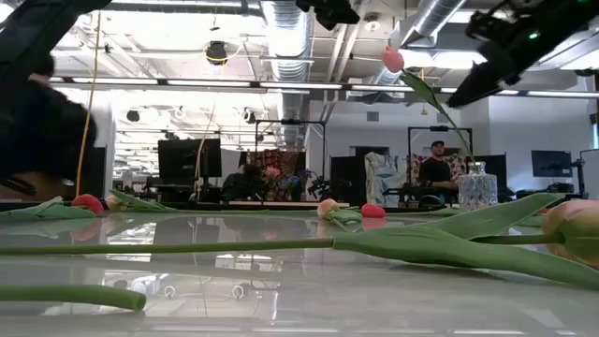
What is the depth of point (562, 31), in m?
0.398
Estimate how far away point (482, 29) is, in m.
0.441
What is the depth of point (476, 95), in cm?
44.9
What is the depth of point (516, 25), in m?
0.422
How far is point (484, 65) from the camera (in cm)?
42.1
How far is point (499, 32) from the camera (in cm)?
43.2
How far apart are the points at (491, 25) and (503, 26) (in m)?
0.022
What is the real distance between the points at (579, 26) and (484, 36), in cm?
10.7
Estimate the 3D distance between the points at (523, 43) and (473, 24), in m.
0.073
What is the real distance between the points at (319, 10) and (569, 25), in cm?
34.5
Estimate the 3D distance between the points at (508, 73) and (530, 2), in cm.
14.1
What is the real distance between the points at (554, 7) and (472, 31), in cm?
9.4
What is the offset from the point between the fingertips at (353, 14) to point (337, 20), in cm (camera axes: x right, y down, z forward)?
-1.9, -0.8, 3.4
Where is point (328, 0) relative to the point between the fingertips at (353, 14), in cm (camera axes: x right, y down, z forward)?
-3.7, -1.3, -1.4
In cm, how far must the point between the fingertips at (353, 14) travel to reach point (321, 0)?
5.1
